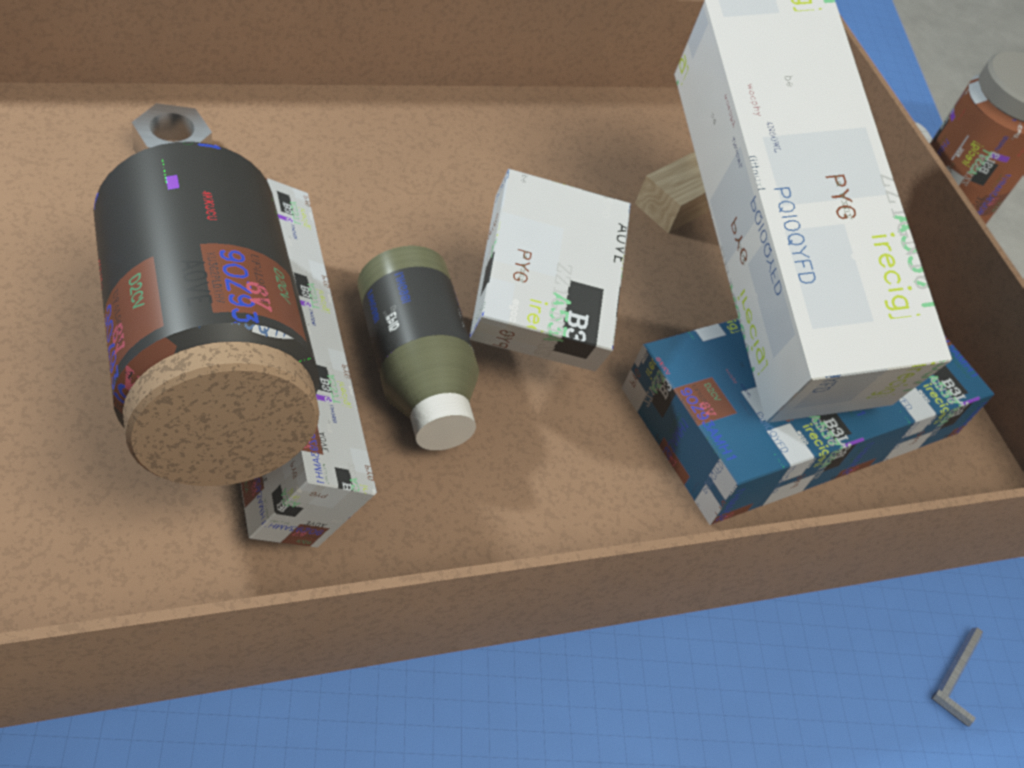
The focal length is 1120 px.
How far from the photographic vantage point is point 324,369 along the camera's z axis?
0.523 metres

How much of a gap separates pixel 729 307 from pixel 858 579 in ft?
0.616

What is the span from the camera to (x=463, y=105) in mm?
744

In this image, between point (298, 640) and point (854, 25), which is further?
point (854, 25)

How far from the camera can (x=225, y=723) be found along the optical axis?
0.467m

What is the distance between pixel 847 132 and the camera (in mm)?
566

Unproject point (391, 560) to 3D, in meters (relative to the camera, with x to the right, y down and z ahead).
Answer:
(-0.057, 0.083, 0.526)

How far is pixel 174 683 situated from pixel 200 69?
1.309 ft

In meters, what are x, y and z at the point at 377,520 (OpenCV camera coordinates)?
(-0.065, 0.066, 0.537)

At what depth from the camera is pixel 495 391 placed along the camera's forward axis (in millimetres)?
602

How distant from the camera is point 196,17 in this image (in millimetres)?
662

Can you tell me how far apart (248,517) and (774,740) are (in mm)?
262

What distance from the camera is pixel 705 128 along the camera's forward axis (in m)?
0.608

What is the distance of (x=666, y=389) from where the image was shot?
58.3cm

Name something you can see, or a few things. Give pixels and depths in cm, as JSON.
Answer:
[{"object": "box", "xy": [806, 210], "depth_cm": 54.7}, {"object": "jar", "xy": [202, 317], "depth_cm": 42.6}]

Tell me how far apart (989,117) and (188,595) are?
55.0cm

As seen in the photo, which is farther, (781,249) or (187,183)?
(781,249)

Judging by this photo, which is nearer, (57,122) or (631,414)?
(631,414)
